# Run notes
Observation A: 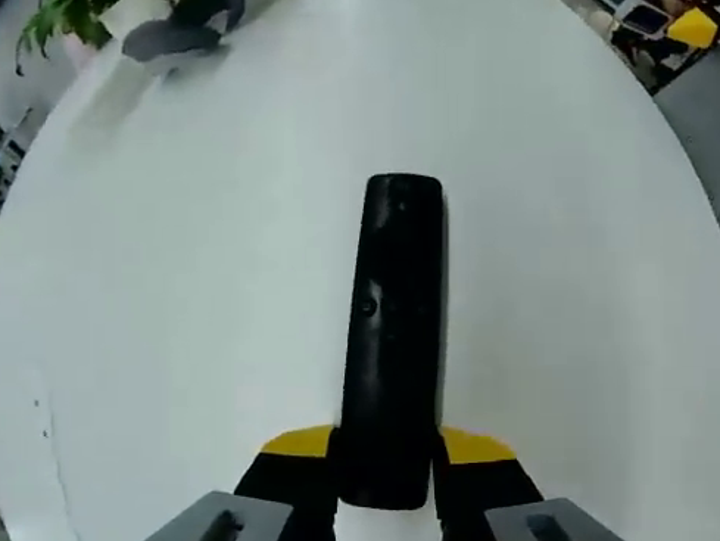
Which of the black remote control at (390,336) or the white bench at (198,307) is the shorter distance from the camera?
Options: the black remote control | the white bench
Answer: the black remote control
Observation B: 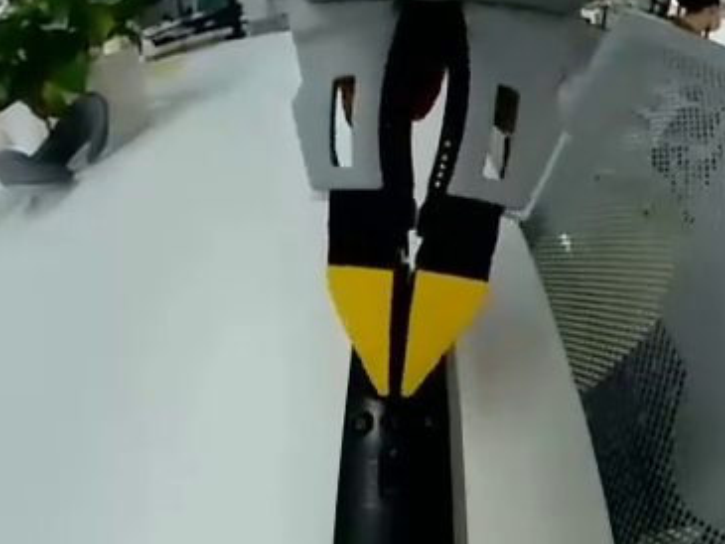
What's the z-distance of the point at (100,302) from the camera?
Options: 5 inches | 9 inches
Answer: 9 inches
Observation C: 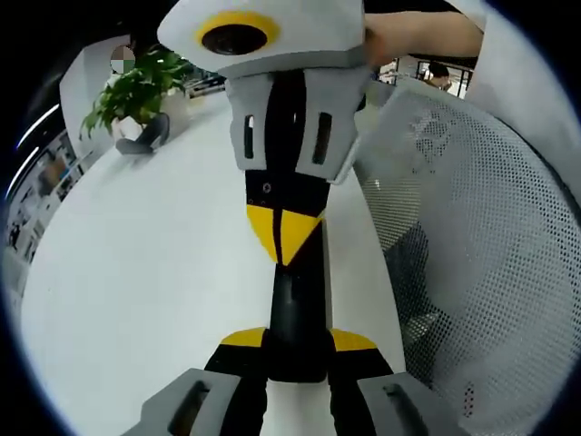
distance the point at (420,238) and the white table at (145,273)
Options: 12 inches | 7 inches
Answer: 12 inches
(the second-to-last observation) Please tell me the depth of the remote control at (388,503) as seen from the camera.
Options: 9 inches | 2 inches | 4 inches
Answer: 4 inches
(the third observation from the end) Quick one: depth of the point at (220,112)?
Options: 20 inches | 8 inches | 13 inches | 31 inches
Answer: 8 inches
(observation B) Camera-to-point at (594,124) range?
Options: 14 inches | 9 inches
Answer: 9 inches
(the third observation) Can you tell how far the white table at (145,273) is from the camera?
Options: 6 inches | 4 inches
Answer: 6 inches
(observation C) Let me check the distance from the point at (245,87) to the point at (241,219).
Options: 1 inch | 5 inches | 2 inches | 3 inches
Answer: 5 inches
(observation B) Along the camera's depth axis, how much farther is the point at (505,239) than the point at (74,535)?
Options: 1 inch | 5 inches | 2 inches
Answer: 5 inches
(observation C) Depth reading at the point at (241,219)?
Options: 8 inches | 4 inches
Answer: 8 inches
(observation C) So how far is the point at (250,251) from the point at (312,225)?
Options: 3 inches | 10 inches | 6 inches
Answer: 3 inches
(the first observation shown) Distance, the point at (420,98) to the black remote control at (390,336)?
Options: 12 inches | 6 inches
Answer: 6 inches
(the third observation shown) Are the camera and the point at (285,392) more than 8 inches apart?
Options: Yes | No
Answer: No
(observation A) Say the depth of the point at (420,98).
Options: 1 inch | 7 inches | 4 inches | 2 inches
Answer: 7 inches
